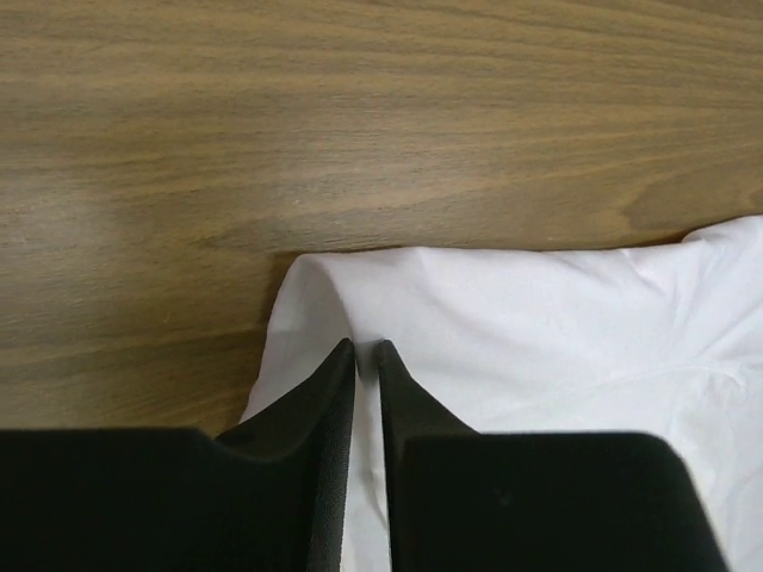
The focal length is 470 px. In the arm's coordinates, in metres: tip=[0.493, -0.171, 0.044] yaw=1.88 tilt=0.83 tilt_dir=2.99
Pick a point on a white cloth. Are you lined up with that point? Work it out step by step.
White cloth: at (632, 339)
Spot straight below the gripper: (349, 341)
Offset right in the image ~ 0.150 m
Offset up in the image ~ -0.016 m
Image right, in the arm's axes = (cos(yaw), sin(yaw)) = (cos(1.88), sin(1.88)) = (-0.304, 0.953)
Image up, in the arm's axes = (-sin(yaw), cos(yaw)) = (-0.953, -0.304)
Move = offset right * image right + offset up * image up = 0.150 * (-0.304, 0.953) + (-0.016) * (-0.953, -0.304) = (-0.030, 0.148) m
Goal = tip + move = (0.493, -0.171) + (-0.030, 0.148) = (0.463, -0.023) m
Length of the move = sqrt((-0.030)**2 + 0.148**2) = 0.151 m
Lined up (within 0.02 m)? 0.151 >= 0.02, so no
